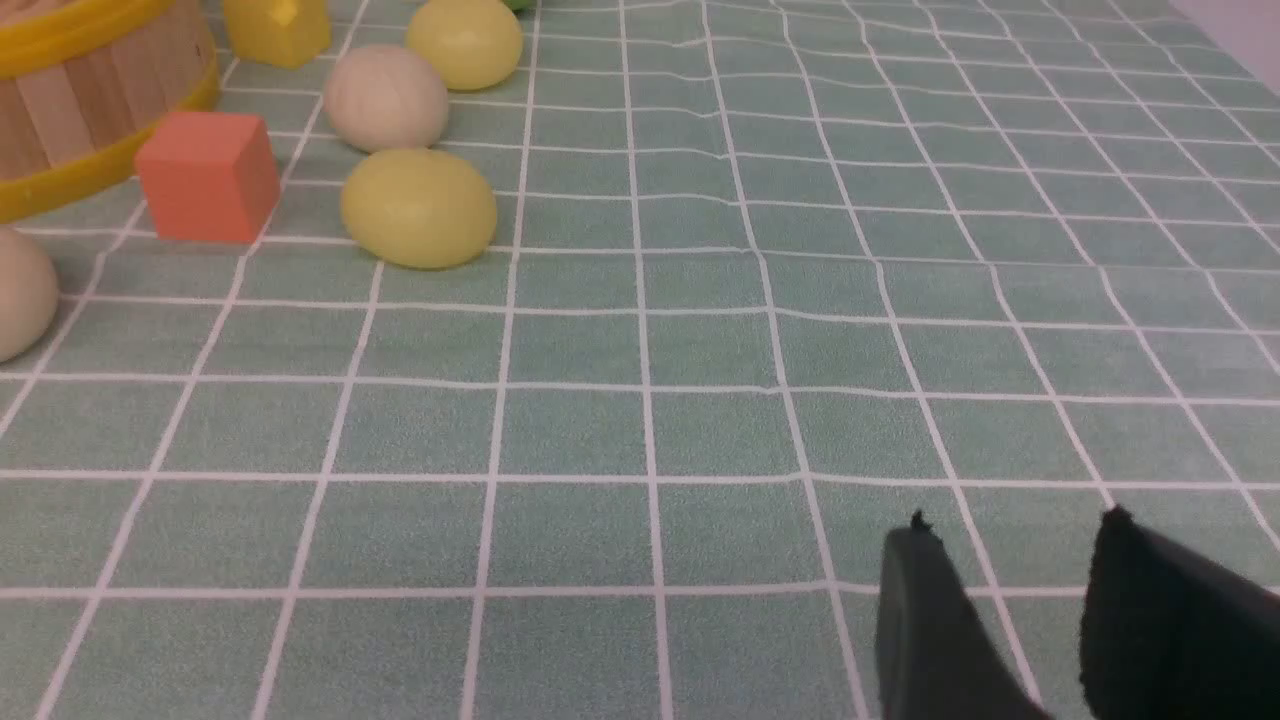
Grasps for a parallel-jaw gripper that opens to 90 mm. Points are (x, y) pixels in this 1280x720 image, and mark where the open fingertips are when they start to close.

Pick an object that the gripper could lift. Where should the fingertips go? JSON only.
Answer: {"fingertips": [[102, 246], [321, 161]]}

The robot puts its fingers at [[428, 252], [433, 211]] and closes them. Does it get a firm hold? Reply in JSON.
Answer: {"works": false, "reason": "too_narrow"}

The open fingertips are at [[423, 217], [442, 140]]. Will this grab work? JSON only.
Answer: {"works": false, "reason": "finger_hits_object"}

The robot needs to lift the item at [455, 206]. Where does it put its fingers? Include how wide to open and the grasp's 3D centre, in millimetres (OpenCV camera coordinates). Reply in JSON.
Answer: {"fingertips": [[330, 215], [510, 248]], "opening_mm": 72, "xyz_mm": [-91, -55, 346]}

